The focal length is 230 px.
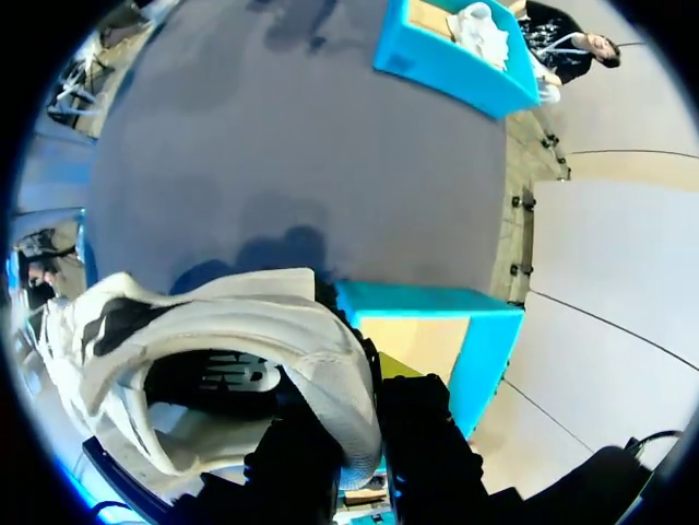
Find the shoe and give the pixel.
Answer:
[218, 327]

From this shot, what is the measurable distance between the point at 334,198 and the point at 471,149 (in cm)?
30.0

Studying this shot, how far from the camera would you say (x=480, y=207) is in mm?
419

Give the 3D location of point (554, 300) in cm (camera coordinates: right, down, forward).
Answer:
(130.8, 21.5, 117.8)

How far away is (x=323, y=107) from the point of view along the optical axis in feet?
1.023

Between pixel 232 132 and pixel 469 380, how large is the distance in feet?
2.172

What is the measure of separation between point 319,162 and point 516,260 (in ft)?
5.558

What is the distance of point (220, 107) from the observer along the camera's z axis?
0.264 metres

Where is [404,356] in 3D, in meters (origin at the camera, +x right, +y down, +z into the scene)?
(0.082, 0.176, 0.440)

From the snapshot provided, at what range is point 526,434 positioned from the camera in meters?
1.150

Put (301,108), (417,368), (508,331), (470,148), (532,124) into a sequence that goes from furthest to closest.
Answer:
(532,124), (417,368), (470,148), (508,331), (301,108)

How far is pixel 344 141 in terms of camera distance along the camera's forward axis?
334 mm

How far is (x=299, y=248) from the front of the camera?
0.354 m

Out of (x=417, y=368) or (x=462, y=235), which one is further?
(x=417, y=368)

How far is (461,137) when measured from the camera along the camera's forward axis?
1.241 ft

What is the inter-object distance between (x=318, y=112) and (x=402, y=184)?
192 millimetres

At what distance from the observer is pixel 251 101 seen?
27.8 cm
